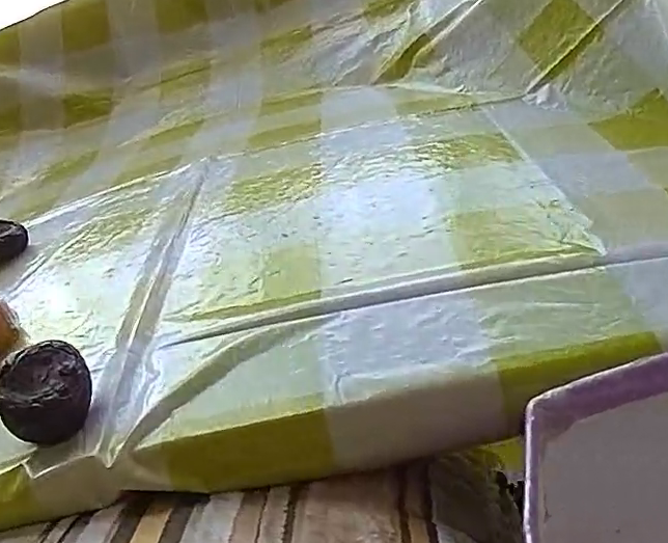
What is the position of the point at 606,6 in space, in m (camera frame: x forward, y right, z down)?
(0.395, 0.180, -0.197)

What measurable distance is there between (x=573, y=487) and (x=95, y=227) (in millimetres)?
340

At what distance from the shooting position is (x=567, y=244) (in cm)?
25.7

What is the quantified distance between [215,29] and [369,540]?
0.648m

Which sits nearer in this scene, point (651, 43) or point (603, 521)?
point (603, 521)

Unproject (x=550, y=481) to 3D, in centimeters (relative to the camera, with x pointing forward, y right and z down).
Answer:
(19.4, 7.2, 6.7)

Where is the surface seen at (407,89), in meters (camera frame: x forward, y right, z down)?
(0.528, 0.058, -0.156)

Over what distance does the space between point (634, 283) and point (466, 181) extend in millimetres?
129

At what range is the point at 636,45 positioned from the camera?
37.8cm

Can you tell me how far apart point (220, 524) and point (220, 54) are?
1.954 feet

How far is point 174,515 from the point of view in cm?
19.8

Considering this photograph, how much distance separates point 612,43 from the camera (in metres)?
0.394

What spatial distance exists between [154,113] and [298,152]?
0.274m

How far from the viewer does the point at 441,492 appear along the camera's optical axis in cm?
21.8

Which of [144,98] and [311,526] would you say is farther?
[144,98]

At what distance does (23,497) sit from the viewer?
0.679ft

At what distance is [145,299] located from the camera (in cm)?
29.7

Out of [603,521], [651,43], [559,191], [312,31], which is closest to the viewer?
[603,521]

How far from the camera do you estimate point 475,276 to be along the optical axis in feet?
0.816

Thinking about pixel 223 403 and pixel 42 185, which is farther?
pixel 42 185

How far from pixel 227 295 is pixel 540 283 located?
0.133 m

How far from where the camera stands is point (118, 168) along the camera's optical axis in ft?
1.758

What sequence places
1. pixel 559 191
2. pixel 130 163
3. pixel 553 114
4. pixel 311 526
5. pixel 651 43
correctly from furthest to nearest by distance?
pixel 130 163 → pixel 553 114 → pixel 651 43 → pixel 559 191 → pixel 311 526
